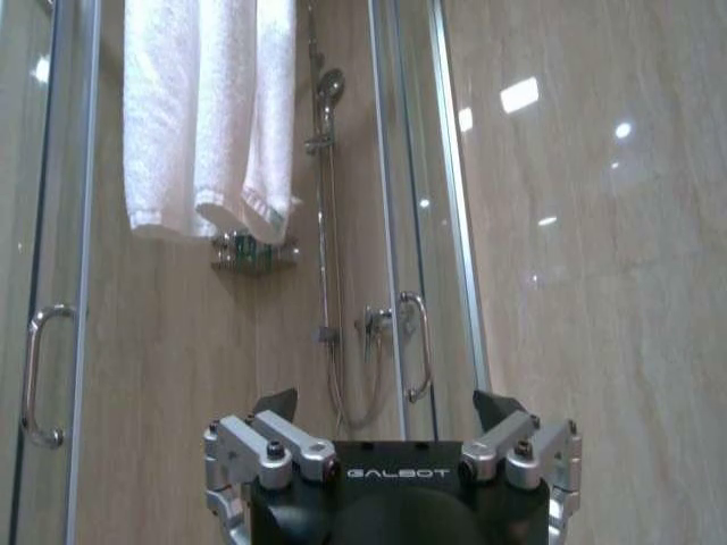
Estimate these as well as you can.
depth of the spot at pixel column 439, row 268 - 109.0 centimetres
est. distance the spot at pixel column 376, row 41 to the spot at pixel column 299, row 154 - 68.7 centimetres
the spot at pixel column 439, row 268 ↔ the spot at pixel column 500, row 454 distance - 96.8 centimetres
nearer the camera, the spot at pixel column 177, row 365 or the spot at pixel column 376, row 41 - The spot at pixel column 376, row 41
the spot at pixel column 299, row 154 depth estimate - 140.8 centimetres
